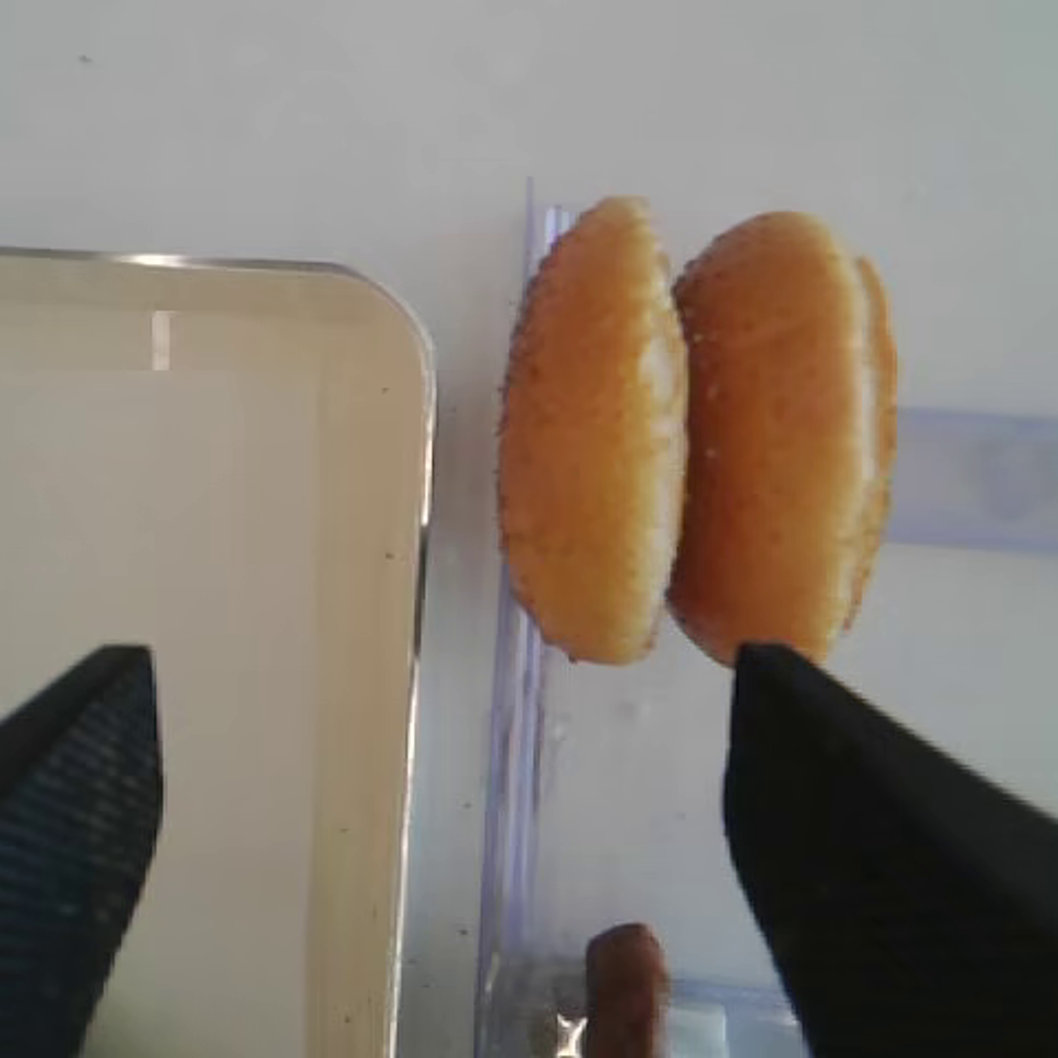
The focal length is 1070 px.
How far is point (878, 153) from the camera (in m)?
0.270
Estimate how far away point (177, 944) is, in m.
0.286
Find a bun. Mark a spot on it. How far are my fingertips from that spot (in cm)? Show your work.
Where the fingertips would meet: pixel (441, 716), depth ≈ 12.2 cm
Bun: pixel (594, 450), depth ≈ 17.6 cm
Ahead = object depth - fingertip depth = 17.6 - 12.2 = 5.4 cm
Right of the fingertips ≈ 2.5 cm
Down from the fingertips ≈ -3.2 cm
Total distance = √(ahead² + right² + down²) = √(5.4² + 2.5² + (-3.2)²) = 6.8 cm
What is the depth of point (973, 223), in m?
0.268
